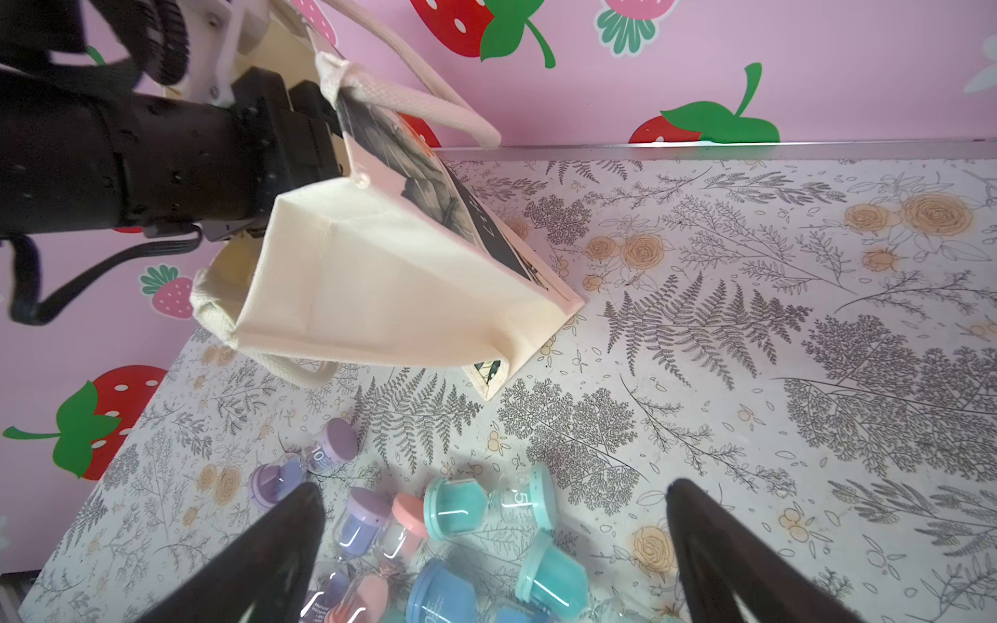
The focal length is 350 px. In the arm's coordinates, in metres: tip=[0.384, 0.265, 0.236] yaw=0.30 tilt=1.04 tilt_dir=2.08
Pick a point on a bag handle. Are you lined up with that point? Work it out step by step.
Bag handle: at (444, 109)
Spot straight below the gripper: (587, 524)
Gap right in the picture: about -0.027 m
Gap up in the picture: about 0.175 m
Picture right, in the arm's axes = (cos(yaw), sin(yaw)) = (cos(0.30), sin(0.30)) = (0.955, 0.296)
Picture up, in the arm's axes = (-sin(yaw), cos(yaw)) = (-0.296, 0.955)
Move = gap right * picture right + gap up * picture up = -0.027 * (0.955, 0.296) + 0.175 * (-0.296, 0.955) = (-0.078, 0.159) m
Goal = tip + move = (0.384, 0.265) + (-0.078, 0.159) = (0.306, 0.424) m
Distance to move = sqrt((-0.078)^2 + 0.159^2) = 0.177 m
Lined up (within 0.02 m)? 0.177 >= 0.02, so no
